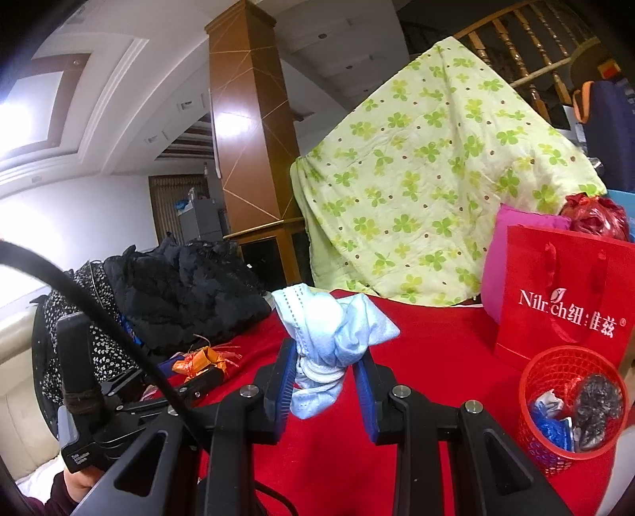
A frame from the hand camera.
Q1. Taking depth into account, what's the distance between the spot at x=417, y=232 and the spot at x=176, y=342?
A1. around 111 cm

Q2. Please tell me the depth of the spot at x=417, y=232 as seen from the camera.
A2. around 110 cm

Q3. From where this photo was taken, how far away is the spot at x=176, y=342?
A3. around 68 cm

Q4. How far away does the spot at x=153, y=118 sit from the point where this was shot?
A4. around 201 cm

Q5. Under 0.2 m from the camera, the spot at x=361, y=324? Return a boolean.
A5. true

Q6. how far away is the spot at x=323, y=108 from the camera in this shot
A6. around 332 cm

